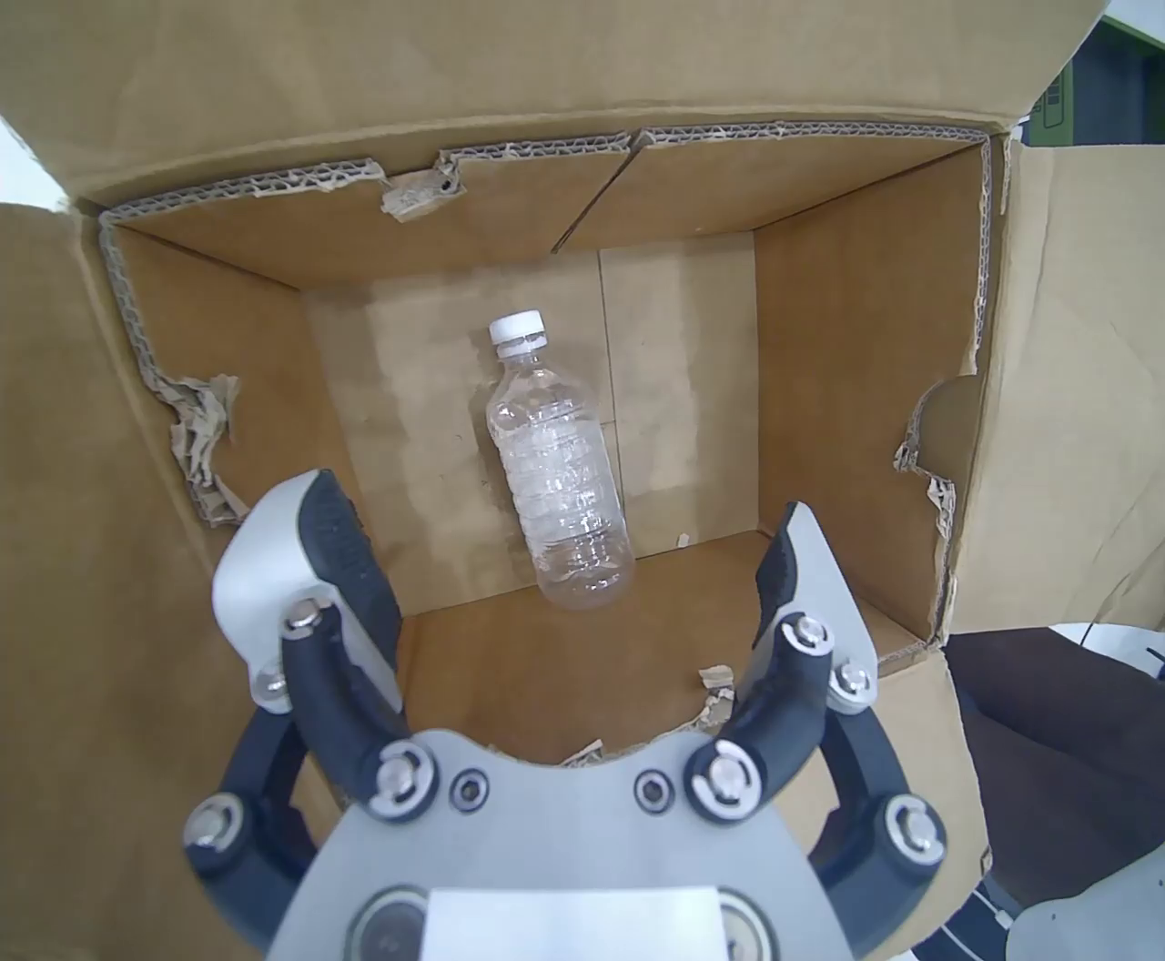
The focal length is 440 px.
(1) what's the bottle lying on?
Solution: it's lying on the bottom of an open cardboard box with torn edges.
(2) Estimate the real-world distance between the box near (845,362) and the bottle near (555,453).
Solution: 17.3 centimeters
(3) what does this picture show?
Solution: a two-fingered gripper is held open over a cardboard box with a clear, white-capped plastic bottle lying inside.
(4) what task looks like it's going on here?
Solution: the gripper seems to be about to pick up a plastic bottle, or has just let it go.
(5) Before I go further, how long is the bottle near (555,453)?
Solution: 18.5 centimeters
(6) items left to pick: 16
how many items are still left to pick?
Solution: 16 items
